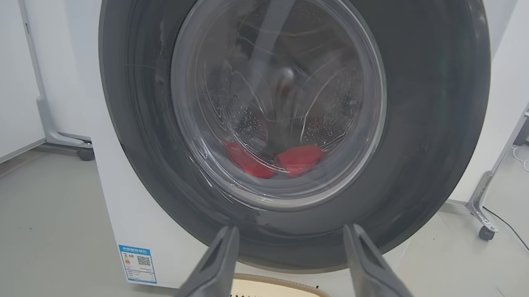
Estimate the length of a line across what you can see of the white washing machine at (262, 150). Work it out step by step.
Real size ≈ 53.0 cm
Opposite edges: (94, 150), (473, 150)
Apparent size = 473 - 94 = 379 px
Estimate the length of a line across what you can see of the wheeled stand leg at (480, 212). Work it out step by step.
Real size ≈ 22.1 cm
Opposite edges: (478, 183), (483, 240)
Apparent size = sqrt((483 - 478)^2 + (240 - 183)^2) = 57 px
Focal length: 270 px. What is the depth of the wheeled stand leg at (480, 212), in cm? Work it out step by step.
Distance = focal length * real size / apparent size = 270 * 22.1 / 57 = 104.7 cm
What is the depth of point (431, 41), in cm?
30.1
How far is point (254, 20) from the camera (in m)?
0.357
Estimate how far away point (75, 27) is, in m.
0.336
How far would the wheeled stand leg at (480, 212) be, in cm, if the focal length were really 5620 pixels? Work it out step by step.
Distance = focal length * real size / apparent size = 5620 * 22.1 / 57 = 2179.0 cm
